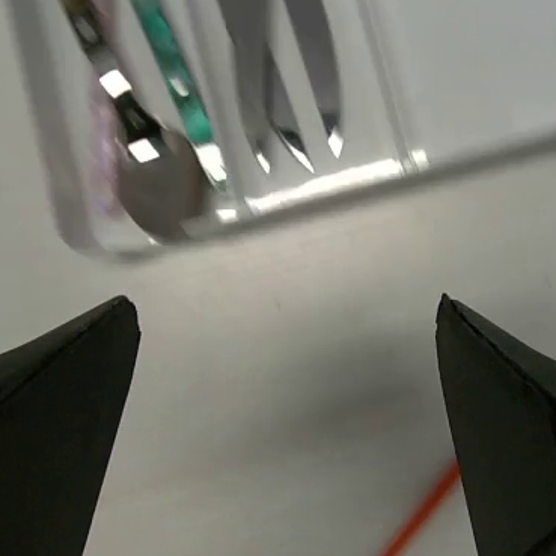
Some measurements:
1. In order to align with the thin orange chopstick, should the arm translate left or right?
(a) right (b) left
(a) right
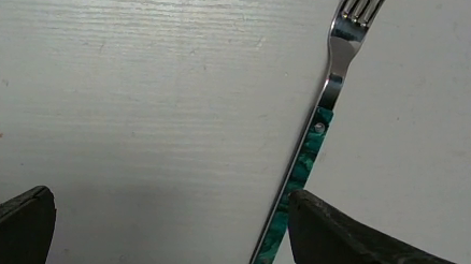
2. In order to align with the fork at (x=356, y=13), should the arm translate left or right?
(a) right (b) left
(a) right
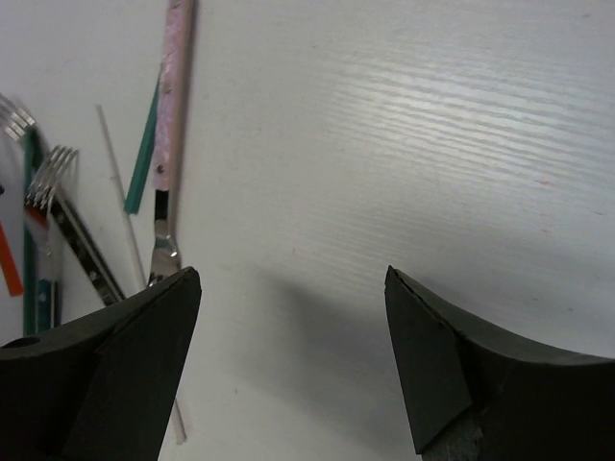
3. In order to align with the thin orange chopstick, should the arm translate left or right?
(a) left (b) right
(a) left
